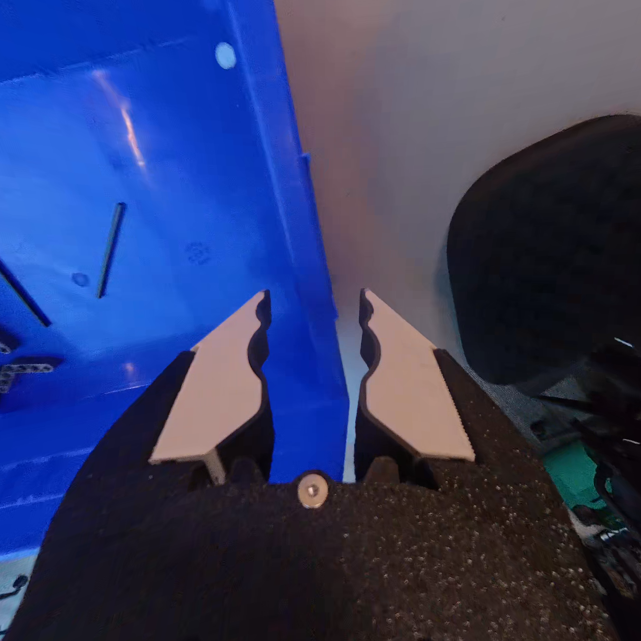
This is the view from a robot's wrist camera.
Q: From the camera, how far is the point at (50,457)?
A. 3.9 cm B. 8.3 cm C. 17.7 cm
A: C.
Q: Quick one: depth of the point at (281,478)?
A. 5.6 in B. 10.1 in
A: A.
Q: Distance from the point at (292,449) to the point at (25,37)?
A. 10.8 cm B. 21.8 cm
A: B.
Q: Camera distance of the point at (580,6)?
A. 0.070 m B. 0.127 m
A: B.
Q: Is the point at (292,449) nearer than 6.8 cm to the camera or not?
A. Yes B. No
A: B.
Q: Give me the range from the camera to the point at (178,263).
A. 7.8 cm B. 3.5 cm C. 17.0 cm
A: C.
